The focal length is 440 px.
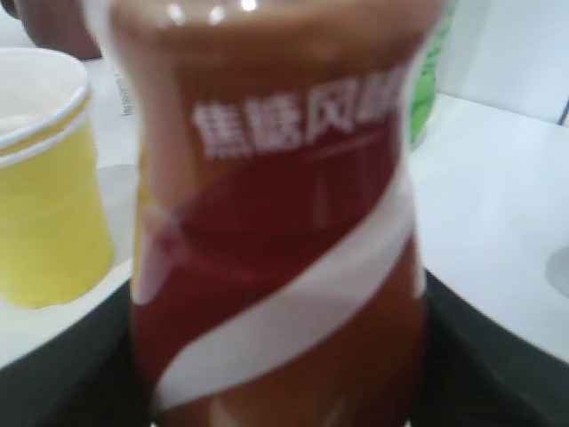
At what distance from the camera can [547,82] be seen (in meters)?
0.280

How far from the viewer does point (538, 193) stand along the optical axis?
0.717 ft

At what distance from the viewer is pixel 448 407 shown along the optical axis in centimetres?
7.9

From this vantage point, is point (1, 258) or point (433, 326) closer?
point (433, 326)

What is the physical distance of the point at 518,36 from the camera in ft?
0.949

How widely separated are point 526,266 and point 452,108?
13.4 centimetres

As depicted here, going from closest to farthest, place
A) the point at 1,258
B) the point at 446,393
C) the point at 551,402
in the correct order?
the point at 551,402 < the point at 446,393 < the point at 1,258

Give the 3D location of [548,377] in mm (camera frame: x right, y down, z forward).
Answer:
(39, 27, 65)

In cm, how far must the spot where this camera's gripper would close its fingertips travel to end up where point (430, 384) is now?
4.7

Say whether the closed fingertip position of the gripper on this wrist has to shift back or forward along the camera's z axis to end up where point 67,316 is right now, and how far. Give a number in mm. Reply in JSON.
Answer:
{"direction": "forward", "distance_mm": 49}

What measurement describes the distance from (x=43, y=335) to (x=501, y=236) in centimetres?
19.2

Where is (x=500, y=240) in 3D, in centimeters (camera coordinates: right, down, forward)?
(9.5, 1.9, 19.5)

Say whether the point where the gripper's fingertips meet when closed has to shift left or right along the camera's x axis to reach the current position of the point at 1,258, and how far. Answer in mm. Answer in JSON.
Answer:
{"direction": "left", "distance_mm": 97}

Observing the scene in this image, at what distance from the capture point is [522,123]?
27.1 cm

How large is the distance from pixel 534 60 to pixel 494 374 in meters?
0.278

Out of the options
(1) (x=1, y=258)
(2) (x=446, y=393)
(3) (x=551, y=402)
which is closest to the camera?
(3) (x=551, y=402)

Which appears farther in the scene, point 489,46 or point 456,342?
point 489,46

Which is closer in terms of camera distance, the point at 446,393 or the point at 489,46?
the point at 446,393

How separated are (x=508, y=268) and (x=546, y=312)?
0.88 inches

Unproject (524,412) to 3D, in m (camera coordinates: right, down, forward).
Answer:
(0.030, 0.027, 0.056)

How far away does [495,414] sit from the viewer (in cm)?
6.1

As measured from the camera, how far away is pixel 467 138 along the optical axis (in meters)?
0.258

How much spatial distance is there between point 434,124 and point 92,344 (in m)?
0.242

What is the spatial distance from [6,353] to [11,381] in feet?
0.359

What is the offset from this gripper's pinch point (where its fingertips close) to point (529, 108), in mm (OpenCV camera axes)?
(160, -84, 168)

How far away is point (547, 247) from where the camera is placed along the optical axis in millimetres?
191

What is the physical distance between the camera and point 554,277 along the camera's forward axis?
0.179 m
